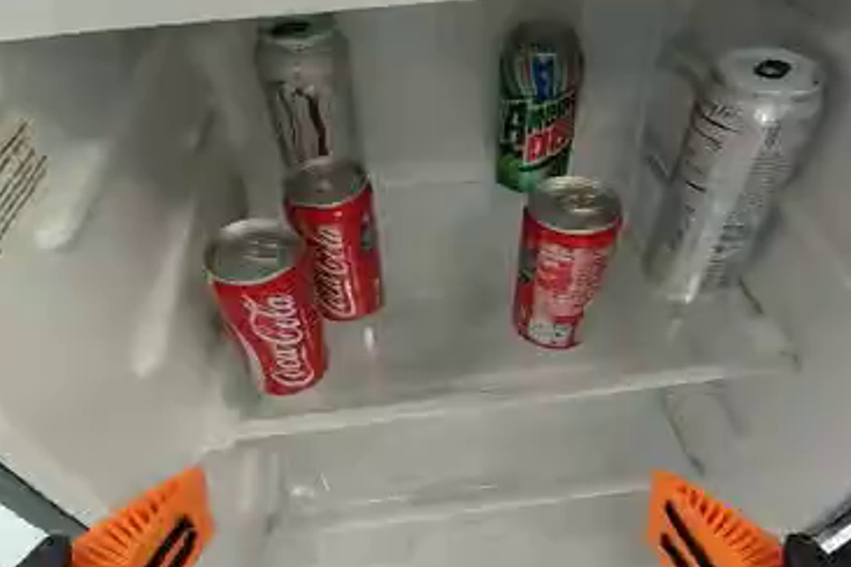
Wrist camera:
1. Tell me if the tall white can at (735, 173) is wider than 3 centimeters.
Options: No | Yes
Yes
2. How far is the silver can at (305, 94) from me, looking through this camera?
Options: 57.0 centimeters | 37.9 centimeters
37.9 centimeters
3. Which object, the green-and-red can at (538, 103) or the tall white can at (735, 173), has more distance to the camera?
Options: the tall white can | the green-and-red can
the green-and-red can
